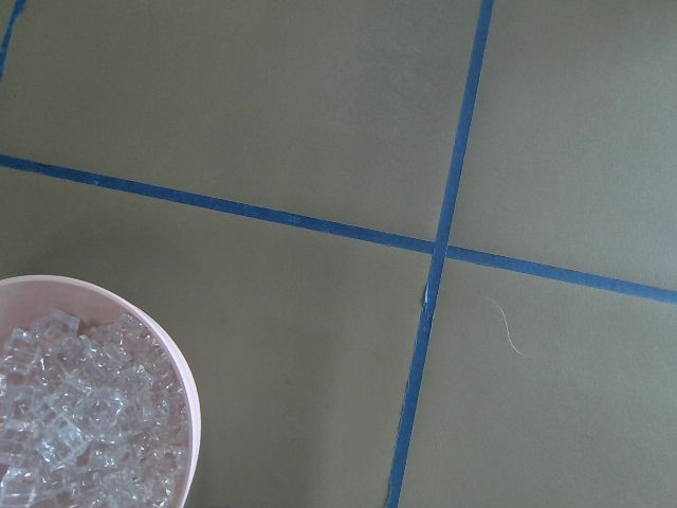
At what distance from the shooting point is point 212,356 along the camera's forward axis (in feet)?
1.269

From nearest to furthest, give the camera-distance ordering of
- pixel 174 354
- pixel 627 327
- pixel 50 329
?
1. pixel 174 354
2. pixel 50 329
3. pixel 627 327

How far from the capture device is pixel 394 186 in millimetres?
401

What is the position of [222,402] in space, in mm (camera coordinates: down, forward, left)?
(117, 382, 92)

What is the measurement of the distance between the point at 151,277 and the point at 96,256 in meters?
0.049

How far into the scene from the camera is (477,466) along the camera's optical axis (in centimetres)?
37.2

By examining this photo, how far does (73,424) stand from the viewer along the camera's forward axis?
331 mm

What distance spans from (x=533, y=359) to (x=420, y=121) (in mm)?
211

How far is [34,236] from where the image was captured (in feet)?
1.322

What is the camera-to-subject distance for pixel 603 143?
0.401 meters

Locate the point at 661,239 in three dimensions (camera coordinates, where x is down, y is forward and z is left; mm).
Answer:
(-10, 390, -257)

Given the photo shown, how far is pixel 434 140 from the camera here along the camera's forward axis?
405 mm

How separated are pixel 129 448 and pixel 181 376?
8.6 centimetres

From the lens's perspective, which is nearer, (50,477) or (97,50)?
(50,477)

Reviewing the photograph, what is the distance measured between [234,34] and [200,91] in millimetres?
58

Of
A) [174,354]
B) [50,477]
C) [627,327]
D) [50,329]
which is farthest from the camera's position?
[627,327]

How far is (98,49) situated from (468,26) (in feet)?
1.044

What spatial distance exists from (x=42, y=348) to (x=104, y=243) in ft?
0.306

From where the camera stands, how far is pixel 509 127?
0.404 metres

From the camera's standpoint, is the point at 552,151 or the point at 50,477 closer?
the point at 50,477

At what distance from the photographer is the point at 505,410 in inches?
14.84

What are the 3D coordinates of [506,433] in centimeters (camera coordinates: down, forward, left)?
(13.9, 37.5, -12.7)

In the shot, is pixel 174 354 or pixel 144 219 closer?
pixel 174 354
